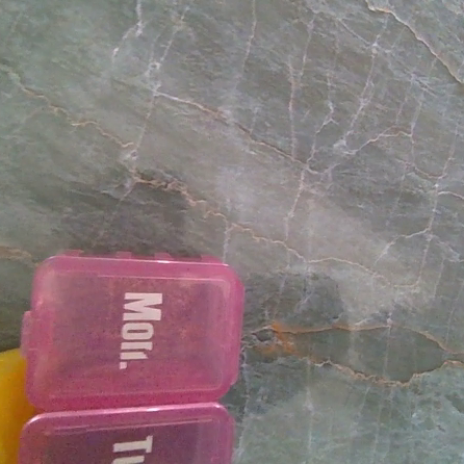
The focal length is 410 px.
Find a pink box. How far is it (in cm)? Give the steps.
Position in the image: (125, 331)
Opposite edges: (132, 256), (132, 406)
Span in the image = 406 - 256 = 150 px
Actual span ≈ 2.8 cm
Depth = focal length * actual span / span in the image = 410 * 2.8 / 150 = 7.7 cm
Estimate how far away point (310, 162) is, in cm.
11.4
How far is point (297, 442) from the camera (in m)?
0.114
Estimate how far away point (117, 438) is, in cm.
7.4
